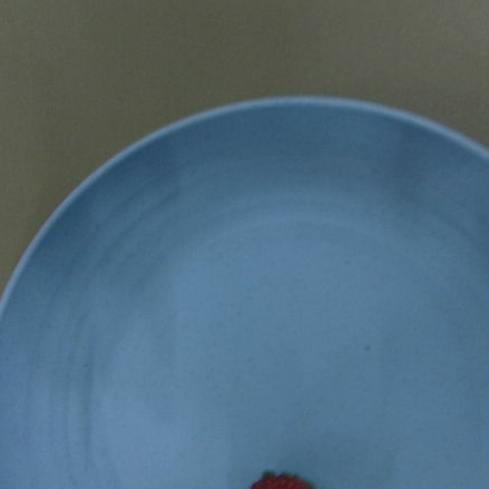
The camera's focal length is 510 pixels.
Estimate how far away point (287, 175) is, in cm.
18.6
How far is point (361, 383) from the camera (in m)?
0.185
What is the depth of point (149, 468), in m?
0.196
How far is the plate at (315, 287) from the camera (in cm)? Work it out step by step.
Actual span ≈ 13.4 cm
Edges: (304, 98), (304, 476)
Span in pixels = 476 − 98 = 378 px
Depth = focal length × actual span ÷ span in pixels = 510 × 13.4 ÷ 378 = 18.1 cm
